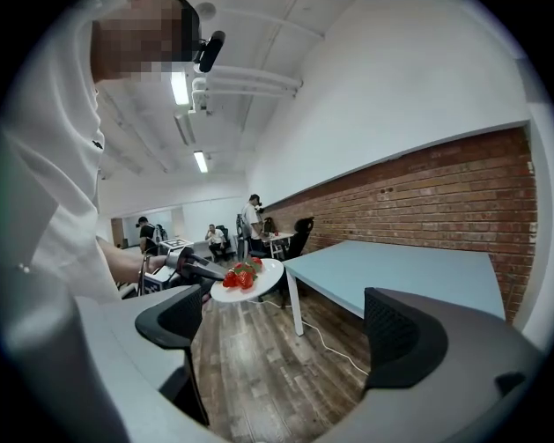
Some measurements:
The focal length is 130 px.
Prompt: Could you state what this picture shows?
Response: The picture shows a wide-angle view from a gripper-mounted camera of an indoor room in which a person in white stands near a plate of red items, with a light-coloured table nearby and other people in the background.

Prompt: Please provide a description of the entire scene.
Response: A person in a white shirt stands at the left beside a hand-held gripper device, near which a white plate bearing red items with some green is visible. A light blue table stands to the right in front of a wall that is partly brick and partly white. Several other people and some office furniture appear in the background, and the black and grey jaws of the camera's own gripper are visible in the foreground.

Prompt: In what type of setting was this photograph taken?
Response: An indoor office or workshop space

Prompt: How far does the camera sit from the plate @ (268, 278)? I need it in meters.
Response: 0.23

